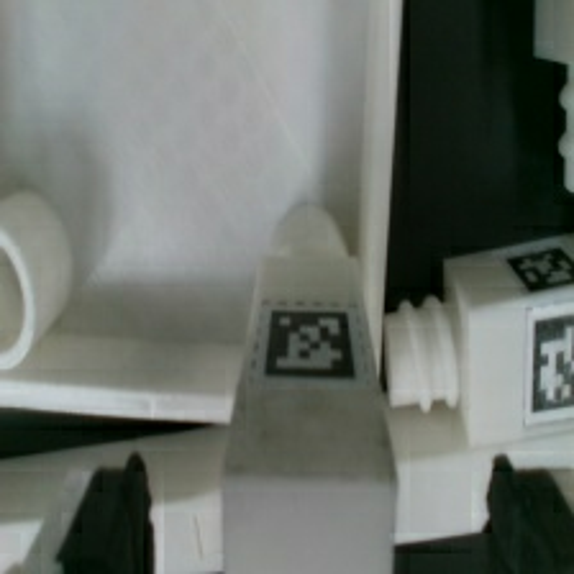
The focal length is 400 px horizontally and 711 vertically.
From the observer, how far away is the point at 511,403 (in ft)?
0.465

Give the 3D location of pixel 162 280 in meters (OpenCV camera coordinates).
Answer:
(-0.054, 0.000, 0.170)

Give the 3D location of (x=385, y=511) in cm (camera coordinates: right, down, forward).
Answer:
(1.7, 2.3, 7.3)

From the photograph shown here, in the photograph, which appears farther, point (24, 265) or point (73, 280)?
point (73, 280)

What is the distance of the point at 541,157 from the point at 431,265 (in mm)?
46

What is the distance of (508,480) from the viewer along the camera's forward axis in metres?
0.078

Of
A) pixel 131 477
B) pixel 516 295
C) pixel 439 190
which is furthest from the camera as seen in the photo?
pixel 439 190

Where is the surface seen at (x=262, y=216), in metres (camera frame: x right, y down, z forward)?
(-0.011, -0.015, 0.162)

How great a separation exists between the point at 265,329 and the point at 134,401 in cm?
7.4

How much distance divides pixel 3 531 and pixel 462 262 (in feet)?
0.647

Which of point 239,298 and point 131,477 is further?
point 239,298

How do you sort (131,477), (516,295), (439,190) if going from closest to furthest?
1. (131,477)
2. (516,295)
3. (439,190)

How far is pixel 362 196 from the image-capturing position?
15.7 centimetres

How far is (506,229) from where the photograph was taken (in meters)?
0.160

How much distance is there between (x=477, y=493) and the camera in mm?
149

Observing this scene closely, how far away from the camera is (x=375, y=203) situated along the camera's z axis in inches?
5.28

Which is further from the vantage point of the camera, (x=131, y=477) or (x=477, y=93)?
(x=477, y=93)

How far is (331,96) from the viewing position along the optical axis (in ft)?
0.496

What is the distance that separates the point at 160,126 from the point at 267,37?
46mm

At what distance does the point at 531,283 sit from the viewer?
5.58 inches

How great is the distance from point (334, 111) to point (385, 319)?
0.161 feet

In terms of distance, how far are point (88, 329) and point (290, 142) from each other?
0.099m

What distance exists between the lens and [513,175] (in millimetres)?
156
